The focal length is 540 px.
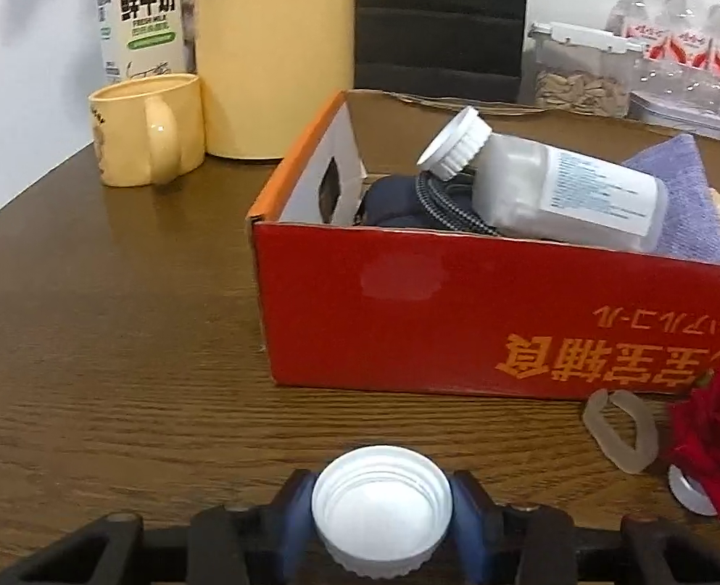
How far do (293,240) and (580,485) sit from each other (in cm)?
12.6

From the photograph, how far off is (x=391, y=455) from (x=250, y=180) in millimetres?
304

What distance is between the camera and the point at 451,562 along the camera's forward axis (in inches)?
5.59

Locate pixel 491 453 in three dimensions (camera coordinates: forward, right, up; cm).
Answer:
(17.9, 4.6, -5.6)

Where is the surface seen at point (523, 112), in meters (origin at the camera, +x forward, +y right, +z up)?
(0.352, 0.112, 0.128)

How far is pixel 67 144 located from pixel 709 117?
0.85m

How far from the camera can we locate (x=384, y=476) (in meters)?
0.14

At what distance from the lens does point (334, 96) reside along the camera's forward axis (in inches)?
13.11

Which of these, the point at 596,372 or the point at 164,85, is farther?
the point at 164,85

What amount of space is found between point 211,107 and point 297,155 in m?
0.24

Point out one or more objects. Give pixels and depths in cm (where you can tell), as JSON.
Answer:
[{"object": "red cardboard box", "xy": [534, 330], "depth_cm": 18.1}, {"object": "white ribbed bottle cap", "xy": [381, 512], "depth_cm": 13.7}, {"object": "clear bottle", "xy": [563, 193]}, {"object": "purple cloth", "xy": [689, 207], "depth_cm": 23.1}, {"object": "clear plastic ring", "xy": [621, 432]}, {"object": "yellow jug", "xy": [272, 11], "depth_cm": 37.8}]

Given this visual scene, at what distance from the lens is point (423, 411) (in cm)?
19.8

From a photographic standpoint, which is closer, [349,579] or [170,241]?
[349,579]

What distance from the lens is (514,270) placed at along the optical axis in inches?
6.60

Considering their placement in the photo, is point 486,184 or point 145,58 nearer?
point 486,184

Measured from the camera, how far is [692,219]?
22.8cm

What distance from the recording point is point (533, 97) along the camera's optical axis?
550 mm

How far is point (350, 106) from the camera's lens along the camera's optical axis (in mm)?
363
